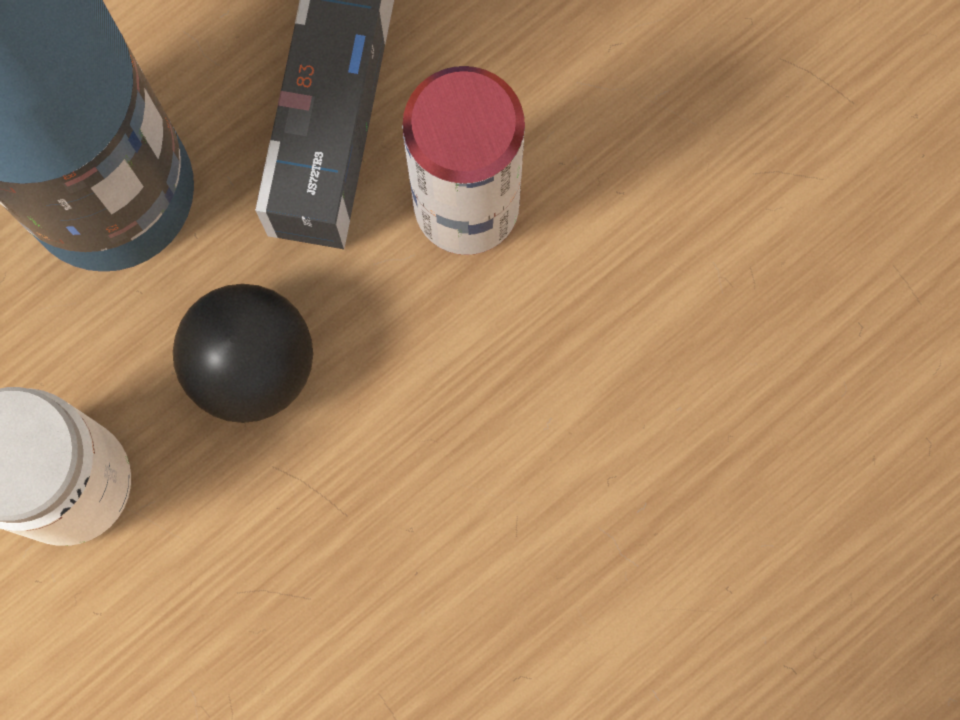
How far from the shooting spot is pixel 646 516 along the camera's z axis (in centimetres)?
84.4

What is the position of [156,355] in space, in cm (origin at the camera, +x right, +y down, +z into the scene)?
(-16.2, -0.2, 86.0)

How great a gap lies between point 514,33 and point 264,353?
22.5cm

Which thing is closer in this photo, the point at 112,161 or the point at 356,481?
the point at 112,161

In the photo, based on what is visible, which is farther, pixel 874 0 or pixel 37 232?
pixel 874 0

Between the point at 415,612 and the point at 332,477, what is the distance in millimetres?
78

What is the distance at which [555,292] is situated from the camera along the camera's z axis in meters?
0.865

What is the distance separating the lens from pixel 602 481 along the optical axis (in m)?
0.847

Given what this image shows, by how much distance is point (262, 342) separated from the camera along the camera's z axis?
2.609 ft

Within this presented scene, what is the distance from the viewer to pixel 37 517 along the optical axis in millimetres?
745

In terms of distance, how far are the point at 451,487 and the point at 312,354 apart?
95 millimetres

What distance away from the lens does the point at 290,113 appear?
0.831m

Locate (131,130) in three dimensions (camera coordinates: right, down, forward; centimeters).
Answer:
(-14.9, -9.8, 73.5)

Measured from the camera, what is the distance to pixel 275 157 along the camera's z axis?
2.713 feet

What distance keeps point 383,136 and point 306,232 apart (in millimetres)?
71

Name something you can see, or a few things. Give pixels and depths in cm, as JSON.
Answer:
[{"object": "can", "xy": [464, 158], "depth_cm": 73.9}]

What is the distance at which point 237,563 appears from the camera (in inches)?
33.08

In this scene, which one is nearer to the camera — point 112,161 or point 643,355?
point 112,161
